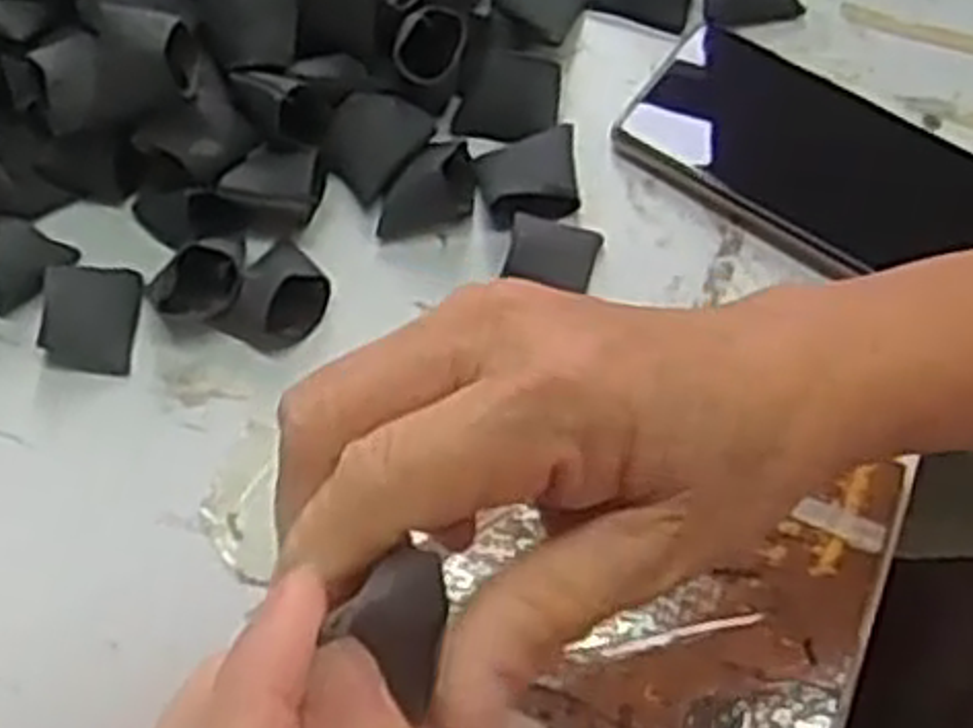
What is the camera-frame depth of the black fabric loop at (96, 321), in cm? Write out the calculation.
Edge pixels: (90, 266), (90, 374)
Physical span across the view ≈ 4.2 cm
Span in pixels = 374 - 266 = 108 px
Focal length ≈ 1330 px
Depth = focal length * physical span / span in pixels = 1330 * 4.2 / 108 = 51.7 cm
